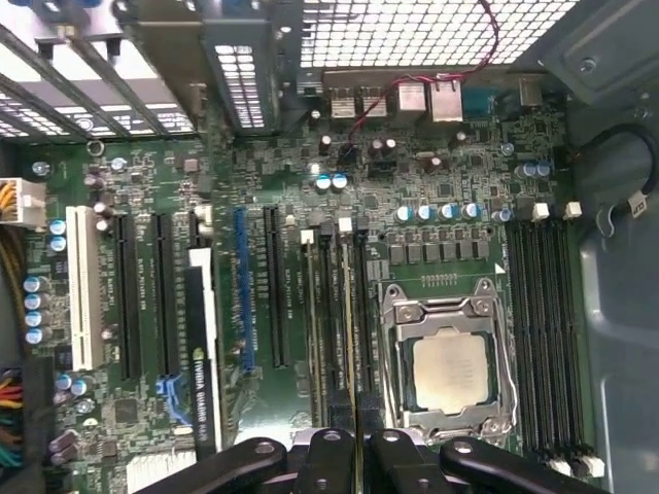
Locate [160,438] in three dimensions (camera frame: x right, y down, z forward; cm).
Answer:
(-9.3, 10.3, 22.4)

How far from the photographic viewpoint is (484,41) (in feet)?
0.618

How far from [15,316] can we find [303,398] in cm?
15.9

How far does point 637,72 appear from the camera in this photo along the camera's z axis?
0.174 meters

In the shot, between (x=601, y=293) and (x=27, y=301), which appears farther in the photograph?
(x=601, y=293)

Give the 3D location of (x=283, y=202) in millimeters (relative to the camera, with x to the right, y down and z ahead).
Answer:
(-25, -29, 236)

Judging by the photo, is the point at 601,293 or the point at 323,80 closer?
the point at 323,80

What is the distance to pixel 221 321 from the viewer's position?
0.163 metres

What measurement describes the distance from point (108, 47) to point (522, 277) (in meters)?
0.235

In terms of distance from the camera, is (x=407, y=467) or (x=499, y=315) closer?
(x=407, y=467)

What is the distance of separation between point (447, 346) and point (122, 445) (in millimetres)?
189

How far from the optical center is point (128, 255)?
0.222 m

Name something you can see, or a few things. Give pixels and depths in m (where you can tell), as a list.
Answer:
- motherboard (257, 185): 0.235 m
- CPU socket (447, 365): 0.233 m
- card (201, 361): 0.161 m
- ram (349, 327)

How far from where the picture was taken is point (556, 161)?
252 millimetres

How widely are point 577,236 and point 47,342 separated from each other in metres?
0.312

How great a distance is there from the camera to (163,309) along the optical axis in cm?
22.5

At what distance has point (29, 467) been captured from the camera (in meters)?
0.190

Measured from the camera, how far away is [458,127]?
0.755 feet
